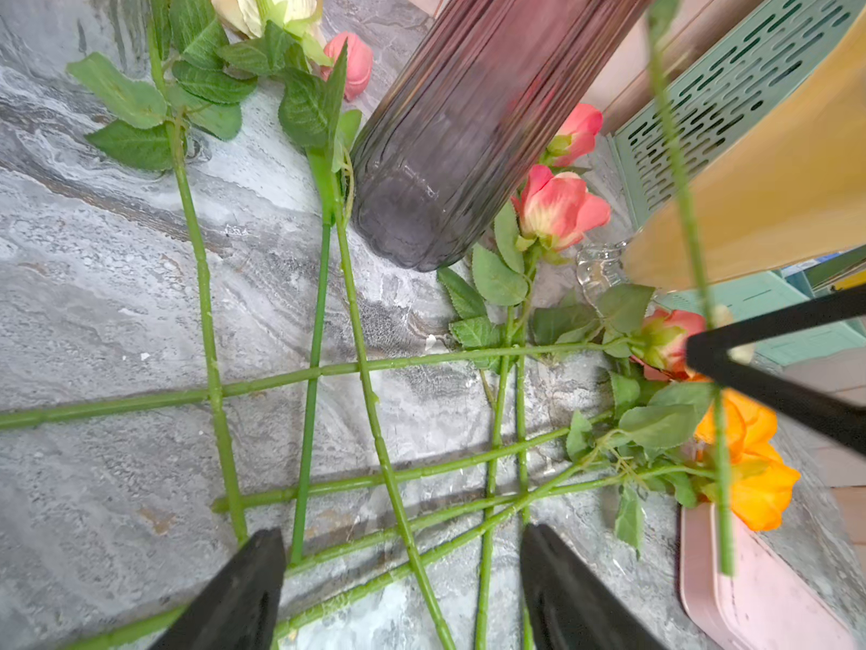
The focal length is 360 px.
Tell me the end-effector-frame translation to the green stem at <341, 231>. Left: 3.4 centimeters, up: 4.4 centimeters, forward: 13.9 centimeters.
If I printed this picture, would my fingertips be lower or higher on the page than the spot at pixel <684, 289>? Lower.
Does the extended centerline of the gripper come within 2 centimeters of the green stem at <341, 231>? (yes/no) No.
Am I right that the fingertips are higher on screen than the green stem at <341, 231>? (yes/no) No.
